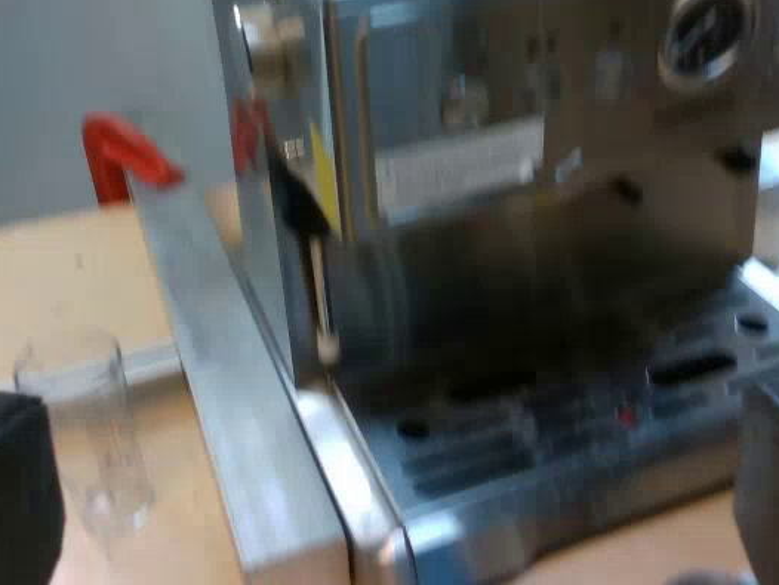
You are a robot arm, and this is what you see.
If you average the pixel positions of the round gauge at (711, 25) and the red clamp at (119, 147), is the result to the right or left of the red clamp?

right

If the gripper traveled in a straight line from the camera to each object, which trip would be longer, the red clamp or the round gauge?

the red clamp

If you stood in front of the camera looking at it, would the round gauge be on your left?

yes

